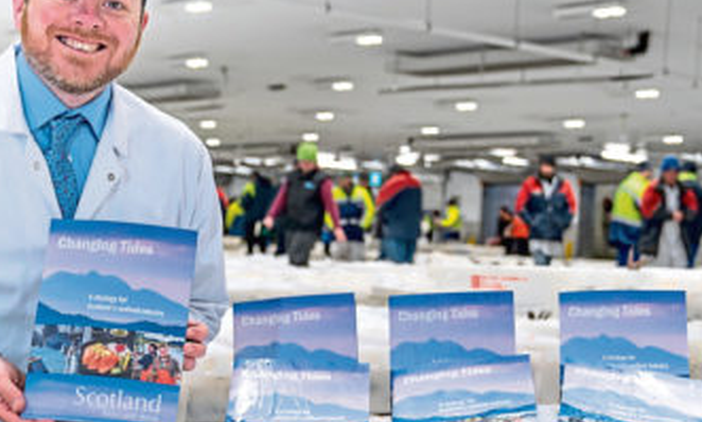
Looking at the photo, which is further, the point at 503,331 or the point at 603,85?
the point at 603,85

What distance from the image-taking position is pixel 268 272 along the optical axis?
6395 mm

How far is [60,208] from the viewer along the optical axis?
1838 millimetres

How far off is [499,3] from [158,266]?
12.0m

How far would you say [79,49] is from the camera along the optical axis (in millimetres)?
1823

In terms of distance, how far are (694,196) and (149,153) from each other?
449 inches

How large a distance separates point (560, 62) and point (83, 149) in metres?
13.8

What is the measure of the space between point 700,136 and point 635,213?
48.1 ft

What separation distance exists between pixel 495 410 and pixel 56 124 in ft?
2.70

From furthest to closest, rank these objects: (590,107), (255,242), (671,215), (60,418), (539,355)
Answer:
(590,107) > (255,242) > (671,215) > (539,355) > (60,418)

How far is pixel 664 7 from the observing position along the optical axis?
42.5 feet

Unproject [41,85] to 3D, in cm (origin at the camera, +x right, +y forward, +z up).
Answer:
(-48, 187, 19)

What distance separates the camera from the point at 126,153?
1906 millimetres

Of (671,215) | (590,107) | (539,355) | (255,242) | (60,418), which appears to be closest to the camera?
(60,418)

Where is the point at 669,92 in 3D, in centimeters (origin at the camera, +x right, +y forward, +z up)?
(530, 1979, 198)

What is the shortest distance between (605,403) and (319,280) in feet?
12.9

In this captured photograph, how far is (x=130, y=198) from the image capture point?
190 centimetres

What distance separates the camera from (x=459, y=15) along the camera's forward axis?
14.0 metres

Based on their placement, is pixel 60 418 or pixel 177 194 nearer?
pixel 60 418

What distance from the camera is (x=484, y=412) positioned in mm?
1868

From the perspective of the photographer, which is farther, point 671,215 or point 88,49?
point 671,215

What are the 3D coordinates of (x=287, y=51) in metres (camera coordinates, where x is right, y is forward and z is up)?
(-0.91, 17.34, 2.28)

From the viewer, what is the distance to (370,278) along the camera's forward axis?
6.25 meters
